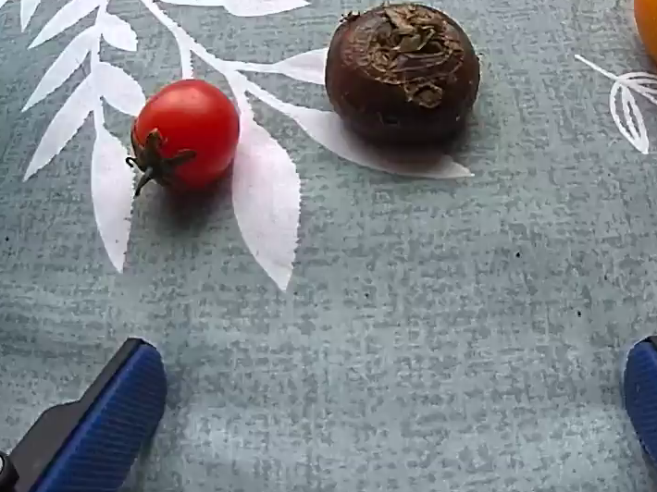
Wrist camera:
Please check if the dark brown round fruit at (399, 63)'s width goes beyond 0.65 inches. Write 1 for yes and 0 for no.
1
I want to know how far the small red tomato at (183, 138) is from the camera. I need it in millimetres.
It's about 123 millimetres away.
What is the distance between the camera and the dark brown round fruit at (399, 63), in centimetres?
Looks like 13.4 centimetres.
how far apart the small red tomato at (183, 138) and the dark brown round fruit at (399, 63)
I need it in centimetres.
Roughly 5.4 centimetres in a straight line.
